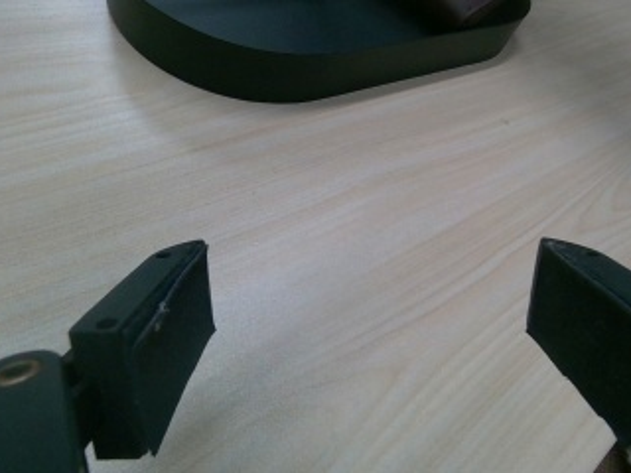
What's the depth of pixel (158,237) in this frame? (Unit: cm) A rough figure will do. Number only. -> 16
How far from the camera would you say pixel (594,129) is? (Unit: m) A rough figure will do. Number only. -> 0.29
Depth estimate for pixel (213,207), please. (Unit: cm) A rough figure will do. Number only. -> 17
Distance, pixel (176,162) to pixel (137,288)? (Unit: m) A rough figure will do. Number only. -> 0.11
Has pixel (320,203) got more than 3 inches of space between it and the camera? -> yes
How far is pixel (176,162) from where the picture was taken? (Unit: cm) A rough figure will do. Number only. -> 18
